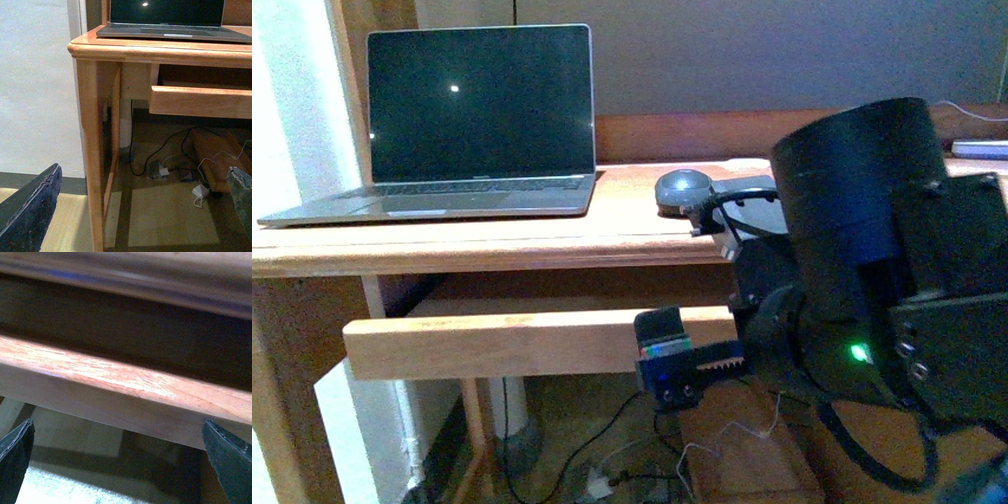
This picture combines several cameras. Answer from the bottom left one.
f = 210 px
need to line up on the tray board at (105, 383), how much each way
left: 0.5 centimetres / up: 1.6 centimetres

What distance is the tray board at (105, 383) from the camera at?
~10.4 centimetres

